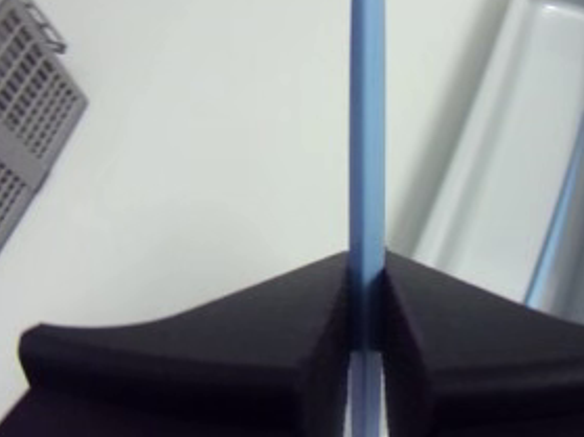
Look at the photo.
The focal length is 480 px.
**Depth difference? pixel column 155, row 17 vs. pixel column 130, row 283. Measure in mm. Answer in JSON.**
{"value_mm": 91}

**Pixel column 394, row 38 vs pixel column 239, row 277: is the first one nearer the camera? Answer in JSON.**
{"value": false}

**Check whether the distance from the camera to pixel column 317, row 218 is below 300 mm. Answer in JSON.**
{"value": true}

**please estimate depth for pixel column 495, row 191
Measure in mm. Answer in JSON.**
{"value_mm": 243}

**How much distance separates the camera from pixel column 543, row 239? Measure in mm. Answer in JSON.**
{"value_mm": 227}

